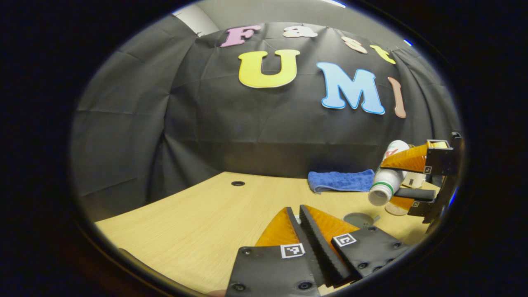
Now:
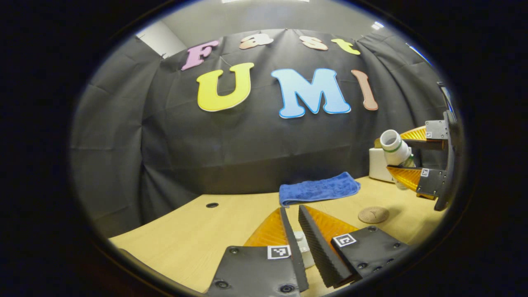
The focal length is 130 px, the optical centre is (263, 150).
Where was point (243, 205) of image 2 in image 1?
[271, 186]
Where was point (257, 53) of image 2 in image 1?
[301, 43]
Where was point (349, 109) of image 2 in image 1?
[383, 112]
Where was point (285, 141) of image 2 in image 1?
[323, 129]
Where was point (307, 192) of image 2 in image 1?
[338, 181]
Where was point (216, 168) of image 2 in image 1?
[247, 146]
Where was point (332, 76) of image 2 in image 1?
[372, 79]
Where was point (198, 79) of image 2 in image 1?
[240, 56]
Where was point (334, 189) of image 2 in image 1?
[361, 182]
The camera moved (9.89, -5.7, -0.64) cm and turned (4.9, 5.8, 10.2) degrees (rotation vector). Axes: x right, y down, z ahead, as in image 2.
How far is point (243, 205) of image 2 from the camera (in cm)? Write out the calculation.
Same point in image 1: (271, 186)
Lens distortion: too large to triangulate
Estimated depth ≈ 48.9 cm
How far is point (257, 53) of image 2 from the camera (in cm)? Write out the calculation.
Same point in image 1: (301, 43)
Lens distortion: too large to triangulate
Estimated depth ≈ 64.7 cm
